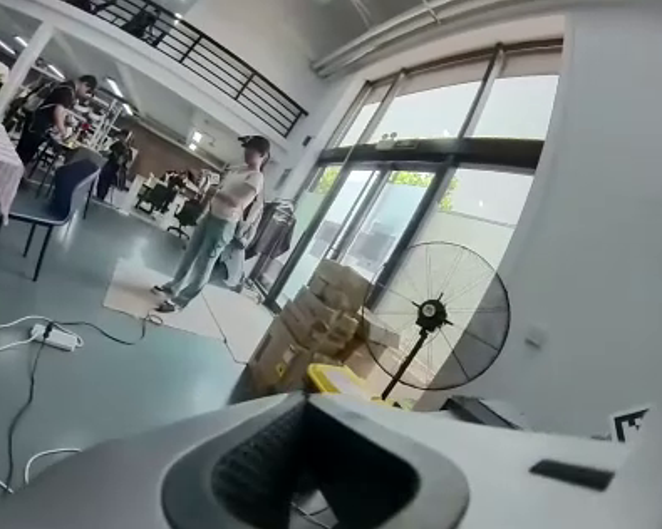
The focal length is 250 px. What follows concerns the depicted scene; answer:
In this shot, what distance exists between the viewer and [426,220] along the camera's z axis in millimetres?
2431

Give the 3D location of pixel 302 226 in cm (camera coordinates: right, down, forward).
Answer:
(-45.0, -60.7, 398.9)

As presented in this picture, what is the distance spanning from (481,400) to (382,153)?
310.0 centimetres

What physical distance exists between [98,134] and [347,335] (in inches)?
205.47

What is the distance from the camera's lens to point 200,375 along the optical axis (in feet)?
4.486

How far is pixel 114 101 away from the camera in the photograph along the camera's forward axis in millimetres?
3159

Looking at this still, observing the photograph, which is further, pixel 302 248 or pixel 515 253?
pixel 302 248

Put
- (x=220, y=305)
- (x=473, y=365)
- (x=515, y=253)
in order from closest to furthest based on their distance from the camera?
1. (x=473, y=365)
2. (x=515, y=253)
3. (x=220, y=305)

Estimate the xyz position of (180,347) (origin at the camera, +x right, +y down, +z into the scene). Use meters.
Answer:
(-1.024, 0.568, 1.494)

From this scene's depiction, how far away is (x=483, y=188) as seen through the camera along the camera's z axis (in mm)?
2136

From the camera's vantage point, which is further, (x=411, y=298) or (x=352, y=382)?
(x=411, y=298)

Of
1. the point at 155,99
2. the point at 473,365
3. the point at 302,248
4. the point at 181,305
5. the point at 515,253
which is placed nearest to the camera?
the point at 473,365

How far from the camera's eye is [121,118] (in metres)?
4.395

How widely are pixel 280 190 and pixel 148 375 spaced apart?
3.858 meters

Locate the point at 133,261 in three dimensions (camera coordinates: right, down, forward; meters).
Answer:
(-2.086, -0.044, 2.217)

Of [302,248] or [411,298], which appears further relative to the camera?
[302,248]

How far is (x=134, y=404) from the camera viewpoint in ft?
2.842

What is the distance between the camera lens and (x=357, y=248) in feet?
9.530

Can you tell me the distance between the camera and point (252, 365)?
1.761 m

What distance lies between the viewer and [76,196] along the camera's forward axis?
1.010 metres

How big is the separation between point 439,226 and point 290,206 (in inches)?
86.09

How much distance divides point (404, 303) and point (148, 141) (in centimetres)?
708.2

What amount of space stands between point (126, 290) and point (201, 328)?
2.332ft
